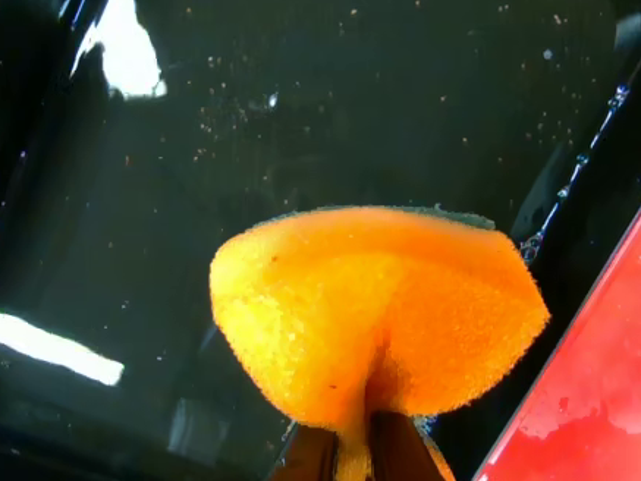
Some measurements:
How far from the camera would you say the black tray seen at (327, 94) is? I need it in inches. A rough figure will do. approximately 6 inches
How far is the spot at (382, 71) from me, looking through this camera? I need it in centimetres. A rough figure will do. approximately 16 centimetres
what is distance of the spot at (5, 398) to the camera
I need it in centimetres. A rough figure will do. approximately 18 centimetres
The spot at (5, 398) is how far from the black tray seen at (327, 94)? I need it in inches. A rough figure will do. approximately 6 inches
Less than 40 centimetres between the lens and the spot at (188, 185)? yep
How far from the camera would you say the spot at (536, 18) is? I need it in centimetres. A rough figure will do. approximately 16 centimetres
